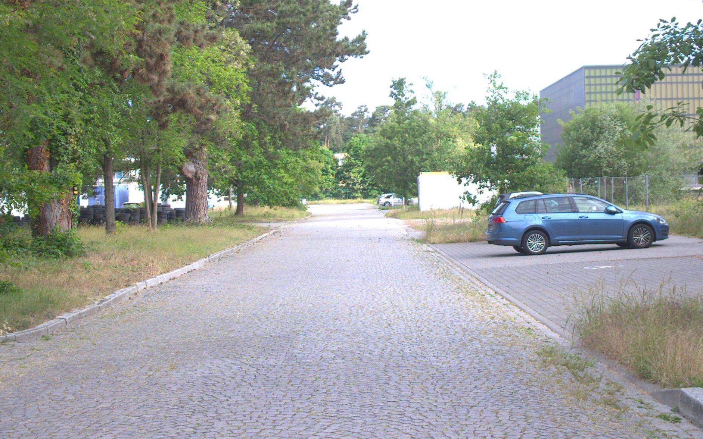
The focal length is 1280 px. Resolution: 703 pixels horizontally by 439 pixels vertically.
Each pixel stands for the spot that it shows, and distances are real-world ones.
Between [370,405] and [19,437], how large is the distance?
2425 mm

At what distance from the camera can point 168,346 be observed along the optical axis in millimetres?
13023

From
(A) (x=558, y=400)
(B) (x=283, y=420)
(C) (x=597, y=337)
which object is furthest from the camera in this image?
(C) (x=597, y=337)

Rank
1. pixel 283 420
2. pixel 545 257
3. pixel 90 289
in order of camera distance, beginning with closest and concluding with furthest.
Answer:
pixel 283 420 < pixel 90 289 < pixel 545 257

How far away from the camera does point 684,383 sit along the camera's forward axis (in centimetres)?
965

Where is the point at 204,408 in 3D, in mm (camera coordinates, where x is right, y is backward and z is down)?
(-1037, -8993, 1318)

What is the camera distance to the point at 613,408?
9072mm

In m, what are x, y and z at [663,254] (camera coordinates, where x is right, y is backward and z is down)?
(6.82, -27.94, 0.76)

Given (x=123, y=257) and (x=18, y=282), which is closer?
(x=18, y=282)

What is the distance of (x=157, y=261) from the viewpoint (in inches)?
1054

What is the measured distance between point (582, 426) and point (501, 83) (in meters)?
35.0

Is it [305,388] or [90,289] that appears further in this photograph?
[90,289]

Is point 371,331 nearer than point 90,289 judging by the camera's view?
Yes

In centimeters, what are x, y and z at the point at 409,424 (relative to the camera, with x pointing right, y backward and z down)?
(38, -833, 132)

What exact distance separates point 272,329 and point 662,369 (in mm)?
5443

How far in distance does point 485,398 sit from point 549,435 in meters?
1.58

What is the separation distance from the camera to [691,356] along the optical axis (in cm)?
988

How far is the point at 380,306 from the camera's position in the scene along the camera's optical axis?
17.2 meters

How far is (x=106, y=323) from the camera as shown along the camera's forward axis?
16445 mm

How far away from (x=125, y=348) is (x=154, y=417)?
458cm

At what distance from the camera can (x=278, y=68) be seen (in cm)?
4527

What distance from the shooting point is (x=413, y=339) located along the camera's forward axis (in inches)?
524

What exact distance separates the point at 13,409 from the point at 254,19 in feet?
146
